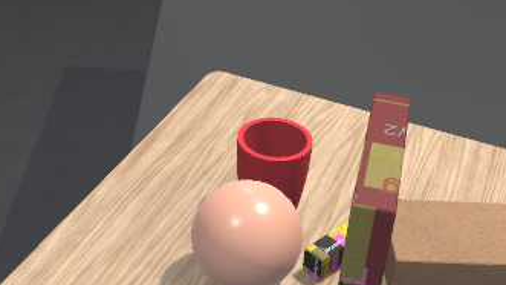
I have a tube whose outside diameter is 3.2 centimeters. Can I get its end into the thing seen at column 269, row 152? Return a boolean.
True
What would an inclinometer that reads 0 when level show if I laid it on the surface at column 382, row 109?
About 0°
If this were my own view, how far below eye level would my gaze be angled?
About 35°
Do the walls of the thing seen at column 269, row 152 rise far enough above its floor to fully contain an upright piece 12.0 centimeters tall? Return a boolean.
False
